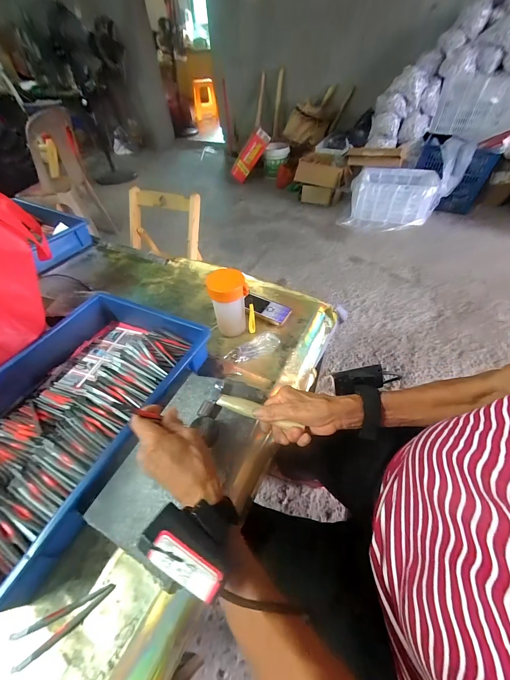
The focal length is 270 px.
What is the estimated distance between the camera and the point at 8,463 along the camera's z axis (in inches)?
15.17

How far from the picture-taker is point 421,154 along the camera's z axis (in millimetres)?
1942

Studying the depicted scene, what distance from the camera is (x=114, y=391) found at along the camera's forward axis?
43.0 cm

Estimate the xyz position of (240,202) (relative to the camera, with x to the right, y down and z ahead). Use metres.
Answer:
(-0.121, -1.162, 2.256)

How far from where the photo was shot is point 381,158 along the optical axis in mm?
1972

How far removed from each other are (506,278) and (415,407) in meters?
1.692

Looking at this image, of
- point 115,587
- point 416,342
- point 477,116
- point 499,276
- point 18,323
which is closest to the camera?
point 115,587

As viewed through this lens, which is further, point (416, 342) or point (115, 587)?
point (416, 342)

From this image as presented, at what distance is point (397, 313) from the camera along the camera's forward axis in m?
1.345

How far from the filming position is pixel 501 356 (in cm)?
113.1

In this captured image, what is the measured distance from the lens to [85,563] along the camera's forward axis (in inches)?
12.89

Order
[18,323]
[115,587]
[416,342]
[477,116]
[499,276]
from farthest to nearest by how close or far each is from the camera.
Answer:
[477,116]
[499,276]
[416,342]
[18,323]
[115,587]

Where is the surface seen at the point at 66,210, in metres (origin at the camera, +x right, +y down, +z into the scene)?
(-1.209, -0.829, 1.711)

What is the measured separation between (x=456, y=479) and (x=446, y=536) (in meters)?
0.046

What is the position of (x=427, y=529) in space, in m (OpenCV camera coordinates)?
(0.155, 0.170, 0.240)

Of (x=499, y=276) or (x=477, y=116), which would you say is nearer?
(x=499, y=276)

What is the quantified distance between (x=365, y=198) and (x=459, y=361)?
1.284m

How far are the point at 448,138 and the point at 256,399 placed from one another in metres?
2.515

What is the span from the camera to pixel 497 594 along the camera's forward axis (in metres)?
0.165

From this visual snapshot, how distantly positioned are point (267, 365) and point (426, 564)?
348mm

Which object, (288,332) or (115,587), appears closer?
(115,587)

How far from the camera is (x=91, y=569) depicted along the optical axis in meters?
0.324

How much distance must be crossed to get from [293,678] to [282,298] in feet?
1.897
